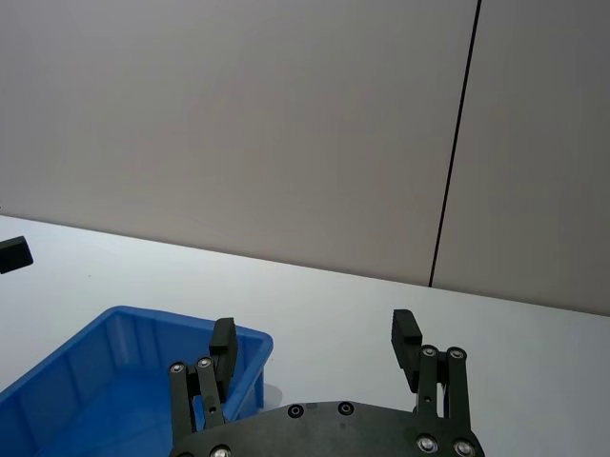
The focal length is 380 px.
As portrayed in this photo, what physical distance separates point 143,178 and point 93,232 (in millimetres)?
162

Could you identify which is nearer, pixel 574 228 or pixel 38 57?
pixel 574 228

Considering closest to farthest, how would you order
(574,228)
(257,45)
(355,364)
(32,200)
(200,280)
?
(355,364), (574,228), (257,45), (200,280), (32,200)

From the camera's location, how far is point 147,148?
0.610 meters

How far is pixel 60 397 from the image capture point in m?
0.321

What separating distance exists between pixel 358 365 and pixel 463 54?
0.380 meters

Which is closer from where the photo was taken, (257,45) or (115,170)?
(257,45)

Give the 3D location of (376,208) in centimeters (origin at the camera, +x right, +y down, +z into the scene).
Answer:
(10.6, -2.9, 54.5)

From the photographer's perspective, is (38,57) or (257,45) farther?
(38,57)

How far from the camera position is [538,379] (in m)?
0.393

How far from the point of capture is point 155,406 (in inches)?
13.84

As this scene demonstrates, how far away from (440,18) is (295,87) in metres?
0.197

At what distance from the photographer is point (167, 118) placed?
0.586m

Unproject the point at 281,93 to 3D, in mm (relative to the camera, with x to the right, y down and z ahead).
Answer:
(-30, -192, 530)

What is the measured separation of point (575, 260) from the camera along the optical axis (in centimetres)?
48.0

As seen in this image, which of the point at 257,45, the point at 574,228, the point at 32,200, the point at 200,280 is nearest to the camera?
the point at 574,228

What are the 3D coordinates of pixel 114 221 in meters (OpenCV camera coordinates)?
(-0.349, -0.014, 0.692)

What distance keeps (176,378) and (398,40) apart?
1.516 feet

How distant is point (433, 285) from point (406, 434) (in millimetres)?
496

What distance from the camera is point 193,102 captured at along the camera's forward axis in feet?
1.872

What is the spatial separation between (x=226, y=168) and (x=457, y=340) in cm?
40.6

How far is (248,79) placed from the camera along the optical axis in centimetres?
53.7

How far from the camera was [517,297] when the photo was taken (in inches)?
20.71
